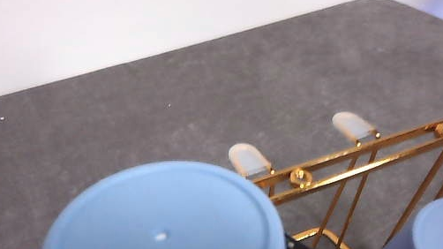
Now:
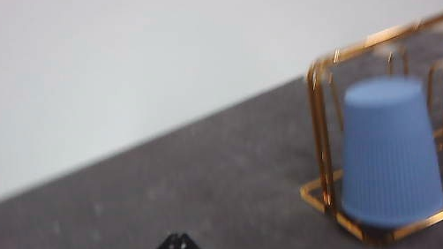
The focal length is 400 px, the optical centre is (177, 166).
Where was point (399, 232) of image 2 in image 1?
out of view
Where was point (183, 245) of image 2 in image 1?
on the gripper
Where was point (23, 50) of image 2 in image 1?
out of view
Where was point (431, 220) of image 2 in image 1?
out of view
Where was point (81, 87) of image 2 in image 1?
out of view
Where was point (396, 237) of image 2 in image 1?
out of view
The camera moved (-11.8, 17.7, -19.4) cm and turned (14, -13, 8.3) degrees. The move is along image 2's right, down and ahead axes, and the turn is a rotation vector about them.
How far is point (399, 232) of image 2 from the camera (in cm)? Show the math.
In image 1: out of view, so can't triangulate
Estimated depth ≈ 38.6 cm
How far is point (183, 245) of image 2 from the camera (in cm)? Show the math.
In image 1: it moves with the camera, so can't triangulate
Estimated depth ≈ 11.8 cm
